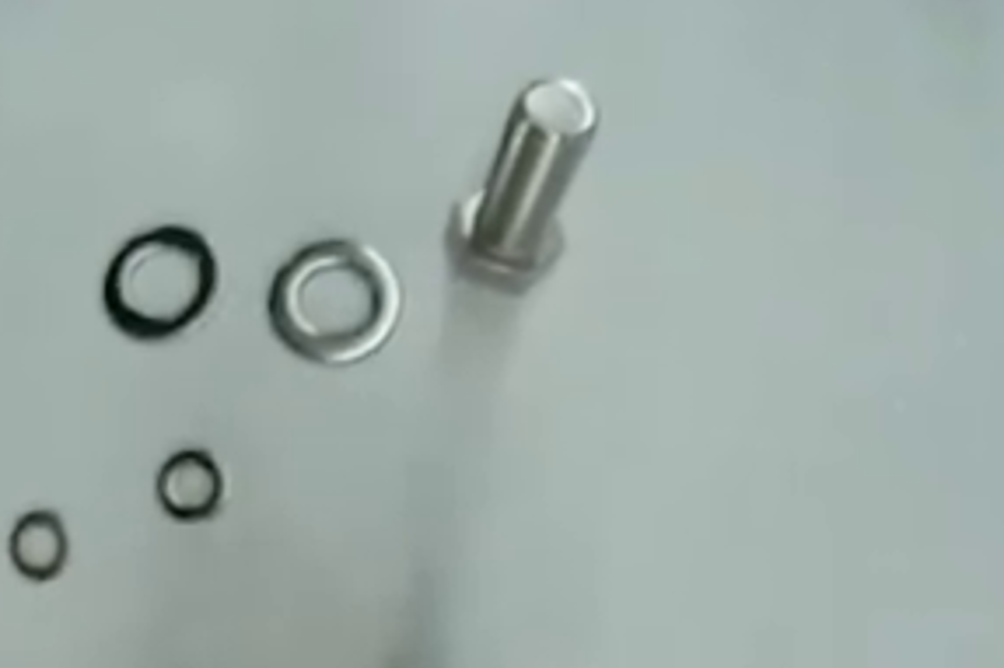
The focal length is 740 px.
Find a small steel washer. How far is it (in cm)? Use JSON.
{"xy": [323, 257], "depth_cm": 20.4}
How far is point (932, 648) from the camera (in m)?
0.190
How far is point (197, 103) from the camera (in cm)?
21.5
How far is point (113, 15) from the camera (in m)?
0.224
